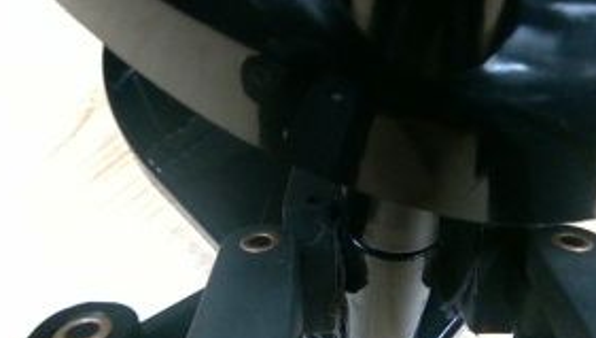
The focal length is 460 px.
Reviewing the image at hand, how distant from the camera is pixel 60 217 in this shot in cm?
16.7

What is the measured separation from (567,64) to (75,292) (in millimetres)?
150

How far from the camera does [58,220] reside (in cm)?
16.6

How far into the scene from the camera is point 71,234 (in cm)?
16.2

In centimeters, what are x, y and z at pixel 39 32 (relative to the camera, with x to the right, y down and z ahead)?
(-11.8, -6.3, 23.1)

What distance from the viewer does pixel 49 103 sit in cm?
20.1

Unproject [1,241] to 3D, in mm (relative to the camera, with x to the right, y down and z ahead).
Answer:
(-97, 24, 164)

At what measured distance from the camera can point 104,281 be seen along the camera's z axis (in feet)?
0.492

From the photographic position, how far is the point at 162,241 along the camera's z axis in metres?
0.157

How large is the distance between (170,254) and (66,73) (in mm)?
107

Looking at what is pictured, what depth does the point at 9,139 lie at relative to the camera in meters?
0.192

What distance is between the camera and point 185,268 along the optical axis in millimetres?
149

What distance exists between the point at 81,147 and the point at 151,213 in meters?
0.045

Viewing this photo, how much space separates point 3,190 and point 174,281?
7.7 centimetres

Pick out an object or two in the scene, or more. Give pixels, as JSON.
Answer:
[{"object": "thin pale post", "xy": [387, 288]}]
